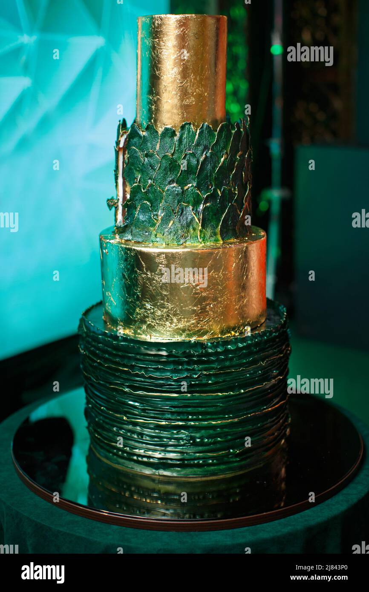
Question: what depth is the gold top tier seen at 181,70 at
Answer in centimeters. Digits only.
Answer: 154.2

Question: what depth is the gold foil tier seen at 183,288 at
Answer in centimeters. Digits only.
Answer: 155.6

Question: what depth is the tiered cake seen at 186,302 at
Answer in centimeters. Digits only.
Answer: 156.2

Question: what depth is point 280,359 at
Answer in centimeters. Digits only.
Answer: 163.4

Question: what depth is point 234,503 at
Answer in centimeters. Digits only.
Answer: 152.8

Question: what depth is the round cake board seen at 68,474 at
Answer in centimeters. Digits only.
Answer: 160.7

